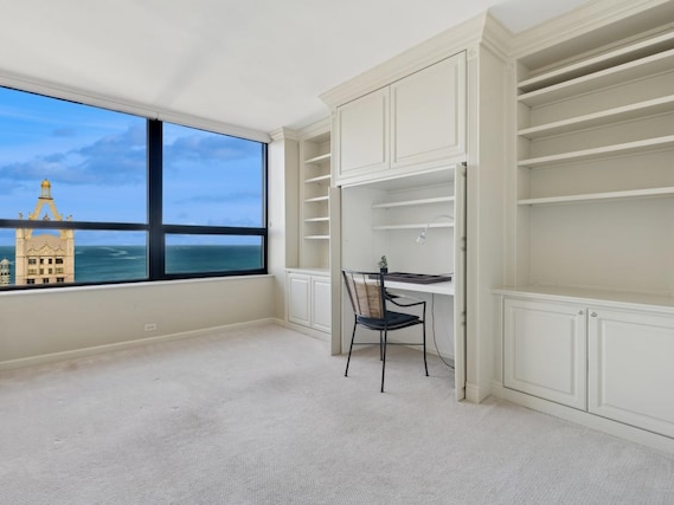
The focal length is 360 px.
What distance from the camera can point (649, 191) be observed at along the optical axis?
2.10 m

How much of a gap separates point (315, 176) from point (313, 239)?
891 mm

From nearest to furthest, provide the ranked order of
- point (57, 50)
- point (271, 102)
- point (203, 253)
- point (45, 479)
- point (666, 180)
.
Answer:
point (45, 479) < point (666, 180) < point (57, 50) < point (271, 102) < point (203, 253)

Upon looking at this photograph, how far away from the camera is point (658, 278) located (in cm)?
232

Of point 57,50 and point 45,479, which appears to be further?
point 57,50

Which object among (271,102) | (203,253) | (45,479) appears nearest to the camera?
(45,479)

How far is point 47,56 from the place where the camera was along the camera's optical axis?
298cm

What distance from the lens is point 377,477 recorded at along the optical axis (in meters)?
1.73

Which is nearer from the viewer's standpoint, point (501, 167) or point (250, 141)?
point (501, 167)

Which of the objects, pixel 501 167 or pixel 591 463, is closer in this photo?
pixel 591 463

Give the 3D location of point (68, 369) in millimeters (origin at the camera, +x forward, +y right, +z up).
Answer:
(3272, -2419, -1056)

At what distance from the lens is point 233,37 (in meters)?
2.71

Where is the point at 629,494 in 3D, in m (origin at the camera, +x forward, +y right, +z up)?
(1.59, 1.31, -1.09)

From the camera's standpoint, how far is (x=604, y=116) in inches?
89.9

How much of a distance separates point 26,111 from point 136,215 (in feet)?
4.50

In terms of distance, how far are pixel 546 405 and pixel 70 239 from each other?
179 inches

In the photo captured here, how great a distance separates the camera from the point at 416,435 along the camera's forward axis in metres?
2.10

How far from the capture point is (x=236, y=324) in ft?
15.5

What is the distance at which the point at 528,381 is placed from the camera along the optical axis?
246cm

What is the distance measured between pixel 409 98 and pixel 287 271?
271 cm

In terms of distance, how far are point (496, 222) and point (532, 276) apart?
0.57 metres

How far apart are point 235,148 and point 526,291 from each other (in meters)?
4.22

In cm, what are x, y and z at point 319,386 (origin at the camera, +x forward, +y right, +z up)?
(287, -14, -107)
